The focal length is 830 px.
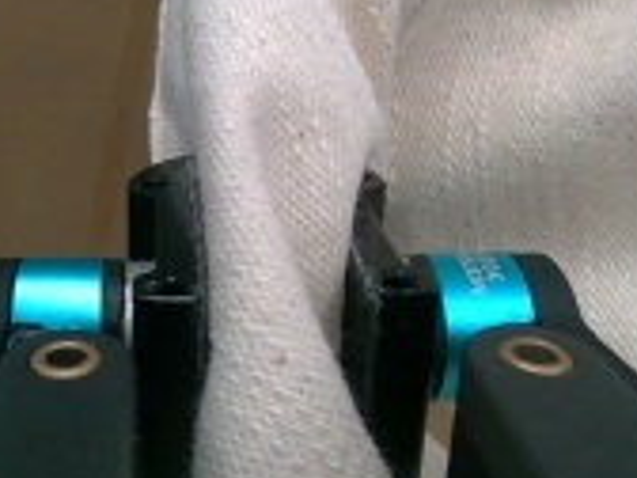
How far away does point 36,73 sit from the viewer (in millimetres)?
1706

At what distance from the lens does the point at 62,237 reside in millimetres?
1888

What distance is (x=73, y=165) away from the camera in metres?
1.822

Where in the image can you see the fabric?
(570,123)

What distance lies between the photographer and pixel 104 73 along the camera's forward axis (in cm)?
175.5
